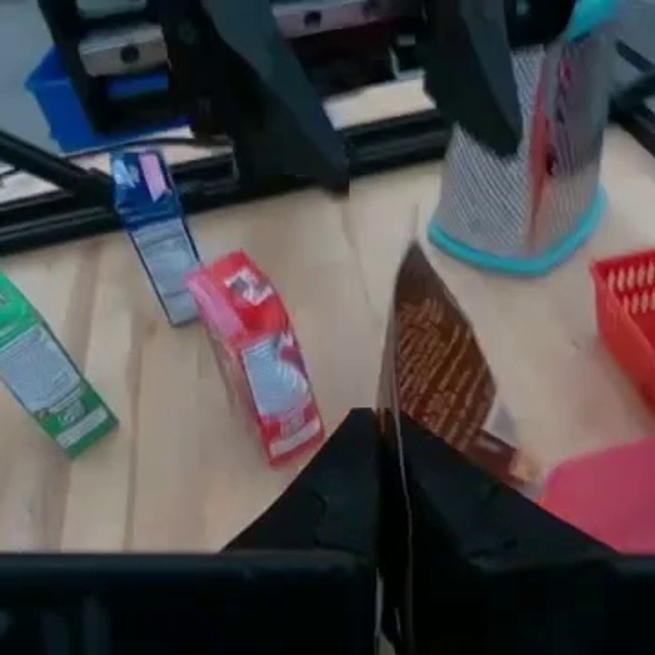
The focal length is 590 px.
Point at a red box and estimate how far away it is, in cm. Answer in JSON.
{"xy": [237, 299], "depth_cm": 32.3}
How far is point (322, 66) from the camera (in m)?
0.209
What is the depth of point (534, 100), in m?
0.385
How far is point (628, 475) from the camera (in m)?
0.314
